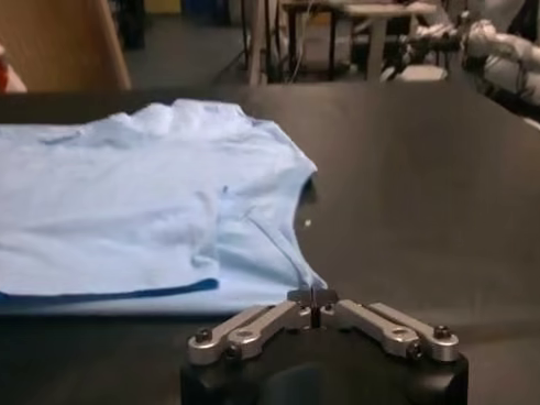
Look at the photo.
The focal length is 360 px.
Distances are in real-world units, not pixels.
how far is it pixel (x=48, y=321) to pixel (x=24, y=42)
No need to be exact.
As the crow flies, pixel (x=48, y=321) to pixel (x=24, y=42) is 193 centimetres.
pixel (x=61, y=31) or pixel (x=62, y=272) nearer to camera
Of pixel (x=61, y=31) and pixel (x=62, y=272), the camera is closer to pixel (x=62, y=272).
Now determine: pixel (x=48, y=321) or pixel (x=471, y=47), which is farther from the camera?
Comparing pixel (x=471, y=47) and pixel (x=48, y=321), the more distant object is pixel (x=471, y=47).
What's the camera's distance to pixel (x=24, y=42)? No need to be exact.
From where the picture was taken, pixel (x=24, y=42) is about 170 centimetres away.
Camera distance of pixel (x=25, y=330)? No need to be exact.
Along the camera's viewing axis, pixel (x=25, y=330) is 23 centimetres out.
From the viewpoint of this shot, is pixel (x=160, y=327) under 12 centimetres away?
No
